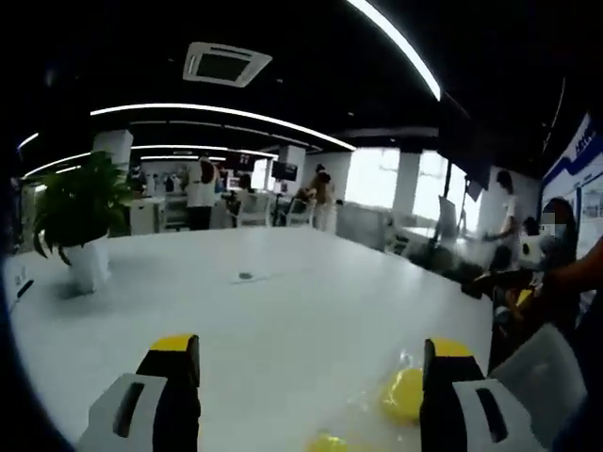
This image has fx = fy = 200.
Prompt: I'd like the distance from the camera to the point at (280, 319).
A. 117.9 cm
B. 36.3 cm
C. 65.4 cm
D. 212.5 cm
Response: B.

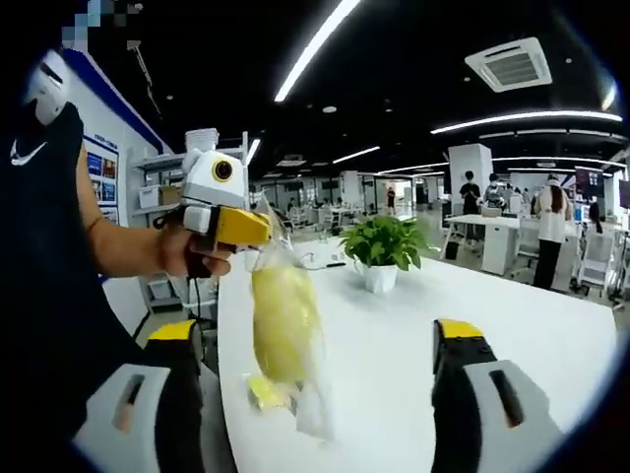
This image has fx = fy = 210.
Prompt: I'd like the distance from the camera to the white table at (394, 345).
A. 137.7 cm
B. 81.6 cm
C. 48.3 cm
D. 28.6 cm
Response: C.

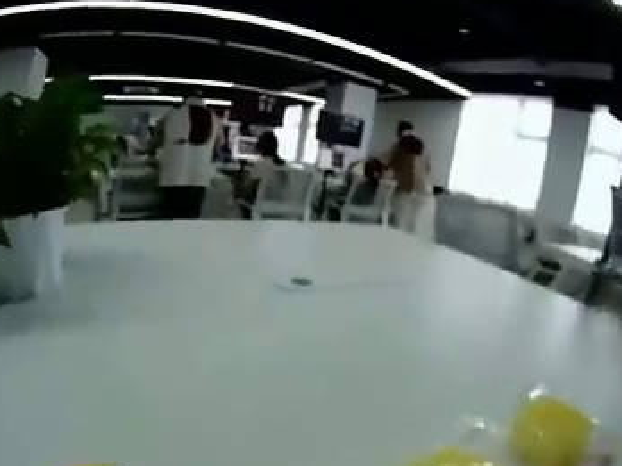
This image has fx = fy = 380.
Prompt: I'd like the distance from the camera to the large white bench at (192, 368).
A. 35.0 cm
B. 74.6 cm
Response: A.

